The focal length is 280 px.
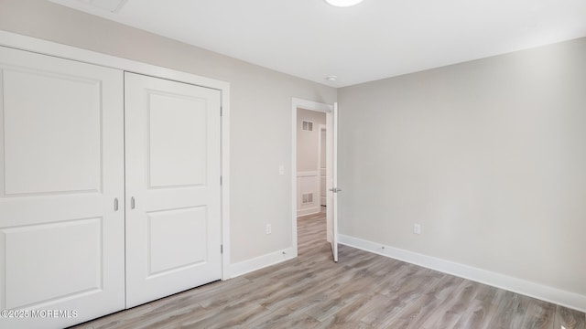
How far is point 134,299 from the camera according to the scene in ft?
7.86

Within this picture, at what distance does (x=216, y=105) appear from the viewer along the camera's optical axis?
290cm

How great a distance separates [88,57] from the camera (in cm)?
213

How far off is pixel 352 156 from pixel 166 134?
263 centimetres

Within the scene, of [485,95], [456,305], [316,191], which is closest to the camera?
[456,305]

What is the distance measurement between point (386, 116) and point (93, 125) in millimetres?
3299

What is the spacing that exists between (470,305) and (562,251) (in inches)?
39.8

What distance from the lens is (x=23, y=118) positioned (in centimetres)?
191

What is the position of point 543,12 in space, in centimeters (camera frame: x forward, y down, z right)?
(203, -112, 184)

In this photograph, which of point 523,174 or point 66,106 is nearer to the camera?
point 66,106

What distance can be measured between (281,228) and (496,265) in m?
2.41

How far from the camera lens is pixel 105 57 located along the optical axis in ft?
7.26

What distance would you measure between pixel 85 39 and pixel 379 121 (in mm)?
3326

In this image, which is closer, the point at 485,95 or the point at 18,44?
the point at 18,44

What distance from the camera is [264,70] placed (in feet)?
11.0

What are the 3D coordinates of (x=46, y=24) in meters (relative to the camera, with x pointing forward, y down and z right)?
(1.98, -1.01, -1.77)

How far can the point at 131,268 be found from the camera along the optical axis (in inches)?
93.8

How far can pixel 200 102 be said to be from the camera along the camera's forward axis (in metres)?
2.78

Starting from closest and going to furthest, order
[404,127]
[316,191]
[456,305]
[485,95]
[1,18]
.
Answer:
[1,18]
[456,305]
[485,95]
[404,127]
[316,191]

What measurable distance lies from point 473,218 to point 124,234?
138 inches

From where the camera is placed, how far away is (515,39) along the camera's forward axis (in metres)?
2.48

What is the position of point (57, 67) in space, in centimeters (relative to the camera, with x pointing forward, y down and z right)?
(202, -71, -172)

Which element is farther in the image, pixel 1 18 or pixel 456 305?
pixel 456 305
